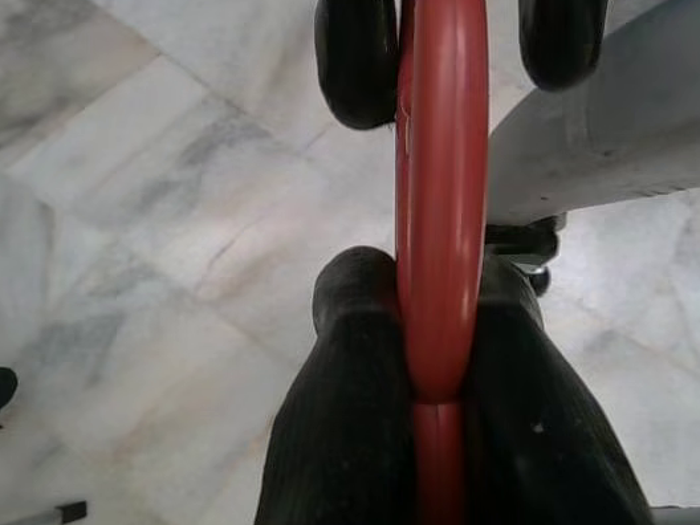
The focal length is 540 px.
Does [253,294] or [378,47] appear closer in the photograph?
[378,47]

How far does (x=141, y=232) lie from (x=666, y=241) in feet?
2.72

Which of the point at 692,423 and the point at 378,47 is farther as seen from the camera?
the point at 692,423

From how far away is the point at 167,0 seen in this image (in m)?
0.94

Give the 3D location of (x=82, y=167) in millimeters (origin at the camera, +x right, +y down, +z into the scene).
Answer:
(-430, -153, 889)

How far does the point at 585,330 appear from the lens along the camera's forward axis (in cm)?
80.9

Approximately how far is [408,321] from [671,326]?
89.4 centimetres

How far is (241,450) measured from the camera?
78.9 cm

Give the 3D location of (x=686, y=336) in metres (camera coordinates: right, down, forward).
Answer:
(0.516, 0.113, 0.807)

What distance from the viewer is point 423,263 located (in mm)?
63

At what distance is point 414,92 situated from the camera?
0.06 meters

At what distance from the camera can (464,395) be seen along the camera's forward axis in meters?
0.06

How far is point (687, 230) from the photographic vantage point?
84.2cm

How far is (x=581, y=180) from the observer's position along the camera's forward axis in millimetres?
289

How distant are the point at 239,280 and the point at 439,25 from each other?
800 mm

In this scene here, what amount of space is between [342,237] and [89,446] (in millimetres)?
478

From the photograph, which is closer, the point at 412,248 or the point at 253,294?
the point at 412,248

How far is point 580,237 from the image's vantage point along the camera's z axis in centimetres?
83.8

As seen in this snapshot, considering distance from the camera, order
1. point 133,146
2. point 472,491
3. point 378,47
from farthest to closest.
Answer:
point 133,146 > point 378,47 > point 472,491

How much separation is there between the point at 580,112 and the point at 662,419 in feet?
2.29

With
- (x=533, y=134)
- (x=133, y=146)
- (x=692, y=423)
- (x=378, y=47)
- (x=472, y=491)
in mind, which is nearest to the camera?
(x=472, y=491)

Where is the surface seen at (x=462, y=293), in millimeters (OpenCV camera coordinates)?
(13, 4, 63)

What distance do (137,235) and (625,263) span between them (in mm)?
766
